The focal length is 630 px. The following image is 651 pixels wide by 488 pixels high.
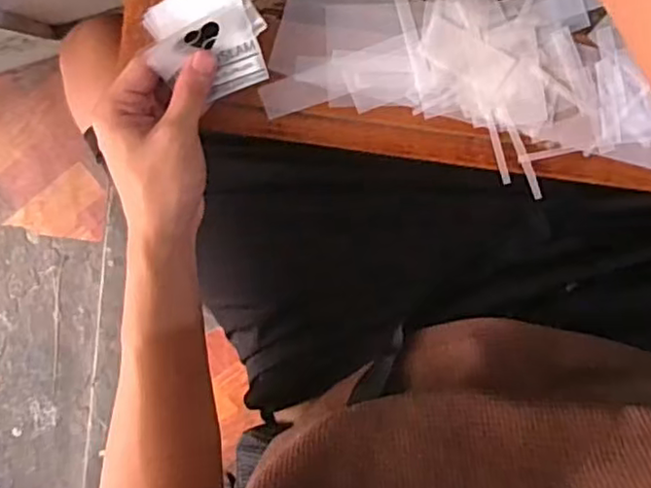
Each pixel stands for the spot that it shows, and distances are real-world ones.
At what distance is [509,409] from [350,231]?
0.196m

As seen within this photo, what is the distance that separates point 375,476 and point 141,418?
0.160 meters

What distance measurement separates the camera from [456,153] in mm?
452

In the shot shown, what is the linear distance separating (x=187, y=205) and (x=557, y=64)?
0.873 feet

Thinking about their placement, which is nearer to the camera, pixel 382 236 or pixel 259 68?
pixel 259 68

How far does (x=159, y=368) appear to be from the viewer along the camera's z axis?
41.0 centimetres

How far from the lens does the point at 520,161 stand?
0.449 m

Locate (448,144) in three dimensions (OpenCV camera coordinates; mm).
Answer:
(85, -72, 449)

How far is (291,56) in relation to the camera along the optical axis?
0.429 m

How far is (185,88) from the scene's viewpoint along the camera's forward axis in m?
0.394

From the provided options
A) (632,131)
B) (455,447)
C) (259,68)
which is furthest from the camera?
(632,131)

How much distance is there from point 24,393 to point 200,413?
2.764ft

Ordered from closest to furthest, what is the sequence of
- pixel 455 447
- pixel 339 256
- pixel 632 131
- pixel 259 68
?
1. pixel 455 447
2. pixel 259 68
3. pixel 632 131
4. pixel 339 256

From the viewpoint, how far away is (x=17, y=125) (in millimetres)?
1019

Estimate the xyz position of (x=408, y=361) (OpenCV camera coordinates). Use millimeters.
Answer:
(57, 81, 472)

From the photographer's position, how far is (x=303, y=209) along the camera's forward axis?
1.660 ft

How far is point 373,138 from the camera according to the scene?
17.56 inches

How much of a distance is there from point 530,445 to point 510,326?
0.389 ft

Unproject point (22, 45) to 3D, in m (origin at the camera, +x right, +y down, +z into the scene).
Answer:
(-0.456, -0.300, 0.891)

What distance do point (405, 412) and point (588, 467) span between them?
9.0cm

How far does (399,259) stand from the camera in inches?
20.36

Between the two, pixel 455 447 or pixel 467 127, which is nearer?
pixel 455 447
